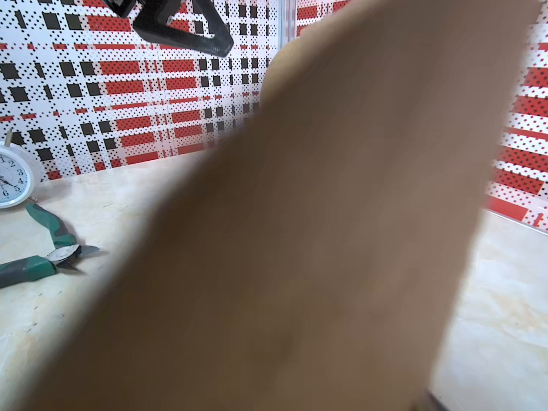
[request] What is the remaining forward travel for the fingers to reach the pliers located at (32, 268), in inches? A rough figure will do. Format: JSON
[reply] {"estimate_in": 5}
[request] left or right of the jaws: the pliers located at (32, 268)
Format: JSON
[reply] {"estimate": "left"}
